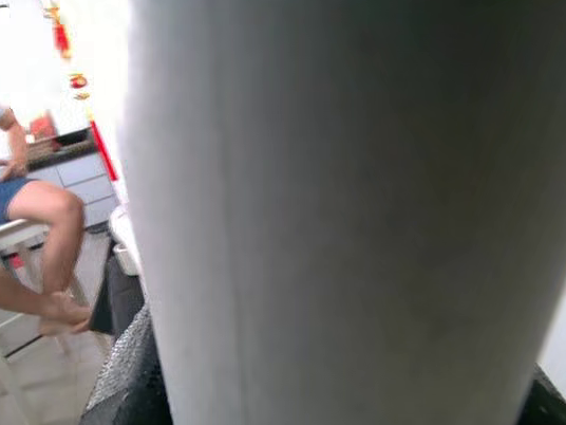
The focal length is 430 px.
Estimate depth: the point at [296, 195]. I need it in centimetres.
4.6 centimetres.
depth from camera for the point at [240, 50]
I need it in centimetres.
4.1 centimetres.
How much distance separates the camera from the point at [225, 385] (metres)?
0.058 metres.
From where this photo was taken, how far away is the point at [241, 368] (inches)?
2.2 inches.
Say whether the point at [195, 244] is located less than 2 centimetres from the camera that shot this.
Nope.
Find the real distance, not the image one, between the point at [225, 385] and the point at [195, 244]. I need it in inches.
0.8 inches.
